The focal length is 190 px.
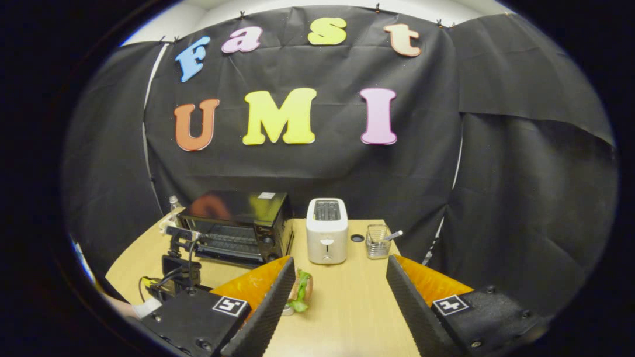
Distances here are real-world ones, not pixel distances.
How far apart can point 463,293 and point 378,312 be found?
380 millimetres

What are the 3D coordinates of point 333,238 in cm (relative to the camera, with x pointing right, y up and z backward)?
(4.0, -17.9, -47.4)

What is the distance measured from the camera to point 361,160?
0.81 m

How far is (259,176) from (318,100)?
1.585 ft

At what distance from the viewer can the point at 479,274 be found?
0.46m

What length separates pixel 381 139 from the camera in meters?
0.78

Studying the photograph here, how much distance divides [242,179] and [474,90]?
1.23 meters

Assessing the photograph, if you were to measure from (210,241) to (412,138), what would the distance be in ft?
3.16

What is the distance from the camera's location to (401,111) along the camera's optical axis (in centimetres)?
73.2

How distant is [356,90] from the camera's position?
0.75 meters

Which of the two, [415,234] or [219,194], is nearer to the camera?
[219,194]

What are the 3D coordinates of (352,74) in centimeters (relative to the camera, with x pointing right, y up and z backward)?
(14.9, 54.8, -73.1)

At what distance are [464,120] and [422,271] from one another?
0.93 metres

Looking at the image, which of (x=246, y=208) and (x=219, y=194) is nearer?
(x=246, y=208)

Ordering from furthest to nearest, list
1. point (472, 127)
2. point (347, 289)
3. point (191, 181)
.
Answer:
point (191, 181) → point (472, 127) → point (347, 289)

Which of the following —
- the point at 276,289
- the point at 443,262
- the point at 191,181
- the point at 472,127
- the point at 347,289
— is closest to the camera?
the point at 276,289

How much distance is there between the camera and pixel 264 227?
42.9 centimetres

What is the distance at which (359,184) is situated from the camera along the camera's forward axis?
33.01 inches

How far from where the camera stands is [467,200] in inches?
25.65

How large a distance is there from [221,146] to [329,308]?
0.90 meters

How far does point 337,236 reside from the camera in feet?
1.56

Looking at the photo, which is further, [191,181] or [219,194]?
[191,181]

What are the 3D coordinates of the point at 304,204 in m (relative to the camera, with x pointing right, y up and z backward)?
(-0.062, -0.138, -0.884)
